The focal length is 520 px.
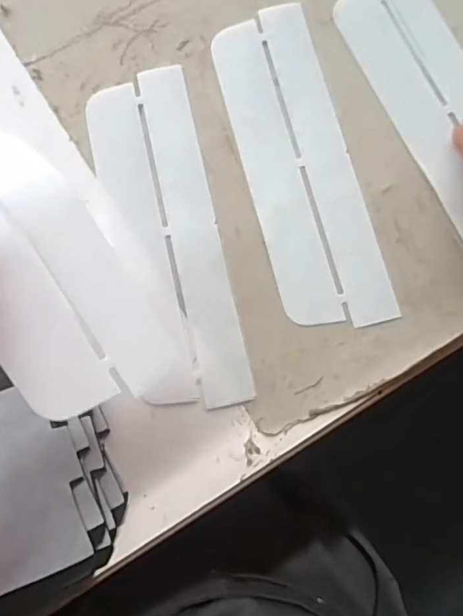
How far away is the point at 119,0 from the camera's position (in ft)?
1.250

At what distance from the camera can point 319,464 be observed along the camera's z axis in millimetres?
477

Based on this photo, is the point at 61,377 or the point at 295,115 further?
the point at 295,115

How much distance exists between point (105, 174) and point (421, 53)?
23.0 centimetres

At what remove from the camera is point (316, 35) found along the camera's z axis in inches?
14.81

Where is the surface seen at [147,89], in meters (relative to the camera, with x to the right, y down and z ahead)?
(-0.056, -0.145, 0.365)

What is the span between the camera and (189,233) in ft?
1.113

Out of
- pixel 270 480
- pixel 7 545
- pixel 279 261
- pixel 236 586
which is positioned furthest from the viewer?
pixel 270 480

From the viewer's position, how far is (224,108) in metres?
0.362

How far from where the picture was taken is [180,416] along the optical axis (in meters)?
0.309

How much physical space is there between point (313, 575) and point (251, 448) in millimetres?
192

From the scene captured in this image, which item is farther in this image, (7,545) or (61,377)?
(7,545)

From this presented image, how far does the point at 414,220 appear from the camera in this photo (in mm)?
342

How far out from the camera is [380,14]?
38.0 cm

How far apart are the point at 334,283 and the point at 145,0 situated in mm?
239

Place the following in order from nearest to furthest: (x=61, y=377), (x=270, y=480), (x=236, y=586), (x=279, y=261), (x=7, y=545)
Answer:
(x=61, y=377) → (x=7, y=545) → (x=279, y=261) → (x=236, y=586) → (x=270, y=480)

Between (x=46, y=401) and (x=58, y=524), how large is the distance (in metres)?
0.106

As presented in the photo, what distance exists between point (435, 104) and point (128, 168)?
0.209m

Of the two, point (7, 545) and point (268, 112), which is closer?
point (7, 545)

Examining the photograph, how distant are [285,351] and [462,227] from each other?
0.464 ft

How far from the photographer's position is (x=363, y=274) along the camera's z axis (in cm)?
33.2

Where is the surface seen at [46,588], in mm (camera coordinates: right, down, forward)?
(-103, 159, 281)

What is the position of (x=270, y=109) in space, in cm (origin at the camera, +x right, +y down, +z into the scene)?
(2.6, -13.1, 36.1)
